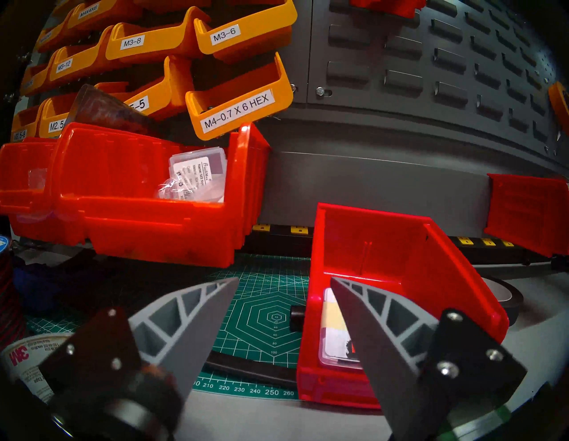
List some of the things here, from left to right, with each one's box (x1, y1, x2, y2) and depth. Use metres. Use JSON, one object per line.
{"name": "green cutting mat", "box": [27, 254, 310, 399], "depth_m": 0.185}
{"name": "red plastic bin", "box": [42, 123, 270, 267], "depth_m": 0.117}
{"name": "orange storage bin", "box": [106, 7, 210, 64], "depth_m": 0.162}
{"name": "orange storage bin", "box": [123, 56, 193, 120], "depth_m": 0.171}
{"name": "orange storage bin", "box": [186, 52, 293, 140], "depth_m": 0.172}
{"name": "orange storage bin", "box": [194, 0, 297, 63], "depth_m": 0.161}
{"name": "red plastic bin", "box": [297, 203, 509, 408], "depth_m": 0.196}

